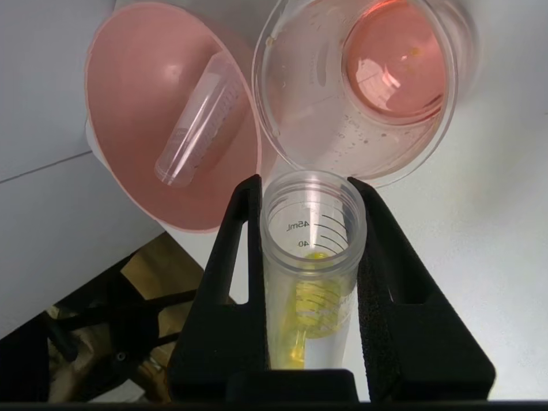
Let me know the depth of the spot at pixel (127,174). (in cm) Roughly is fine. Close to 29 centimeters.
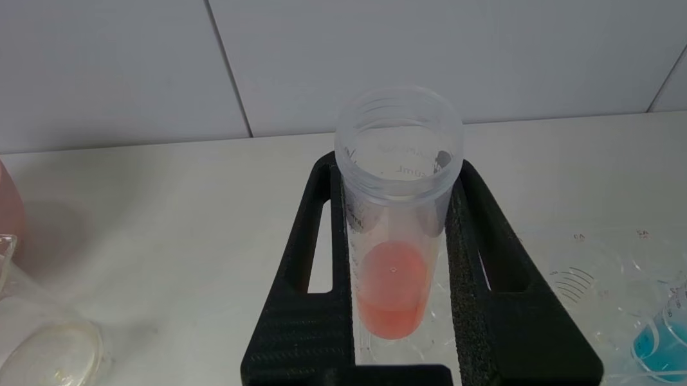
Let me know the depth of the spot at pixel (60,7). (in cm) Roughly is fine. Close to 32 centimeters.
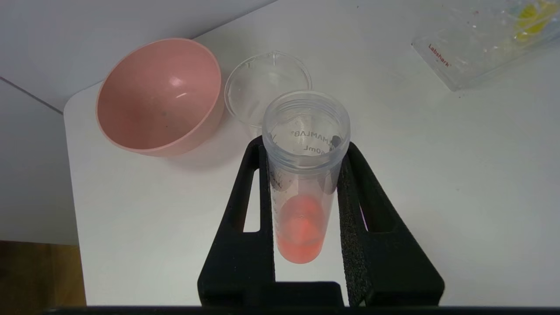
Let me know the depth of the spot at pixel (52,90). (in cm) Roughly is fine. Close to 41 centimeters.
